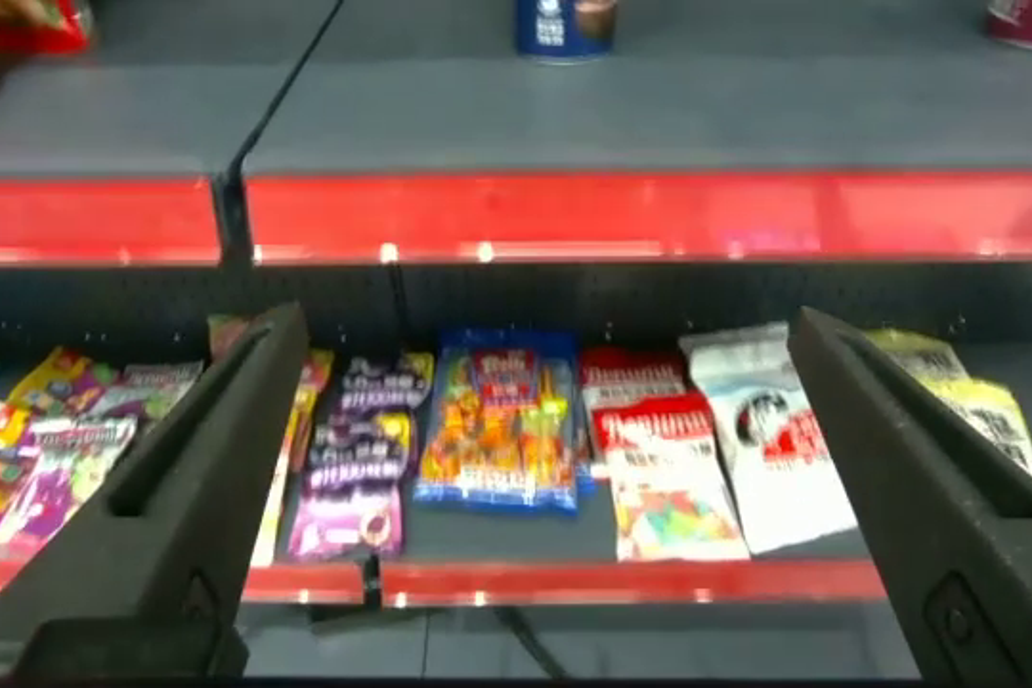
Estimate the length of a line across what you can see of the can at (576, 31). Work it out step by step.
Actual size ≈ 6.1 cm
Opposite edges: (516, 31), (614, 31)
Size in the image = 614 - 516 = 98 px
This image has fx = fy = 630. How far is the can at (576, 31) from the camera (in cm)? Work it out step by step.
Distance = focal length * actual size / size in the image = 630 * 6.1 / 98 = 39.2 cm
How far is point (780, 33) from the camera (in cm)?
41.6
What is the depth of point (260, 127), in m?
0.34
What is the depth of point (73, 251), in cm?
31.5
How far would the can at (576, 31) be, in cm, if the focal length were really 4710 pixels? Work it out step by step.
Distance = focal length * actual size / size in the image = 4710 * 6.1 / 98 = 293.2 cm
